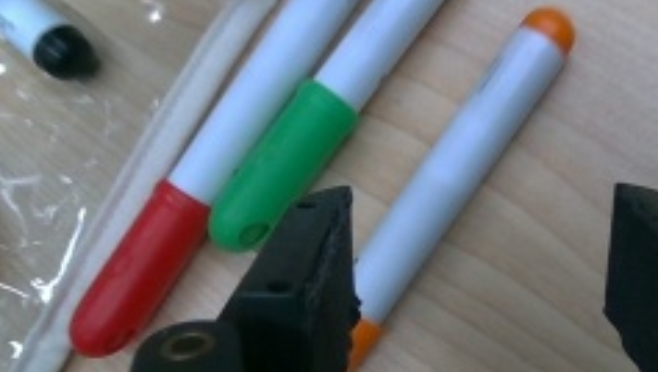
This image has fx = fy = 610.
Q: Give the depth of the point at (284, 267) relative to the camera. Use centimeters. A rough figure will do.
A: 8 centimeters
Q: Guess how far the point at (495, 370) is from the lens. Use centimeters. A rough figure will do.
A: 14 centimeters
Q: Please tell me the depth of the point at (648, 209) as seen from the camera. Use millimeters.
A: 83 millimeters
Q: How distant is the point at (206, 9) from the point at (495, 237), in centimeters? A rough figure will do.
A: 11 centimeters
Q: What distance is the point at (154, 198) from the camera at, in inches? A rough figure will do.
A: 6 inches
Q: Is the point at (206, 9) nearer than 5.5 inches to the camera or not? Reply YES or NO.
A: NO
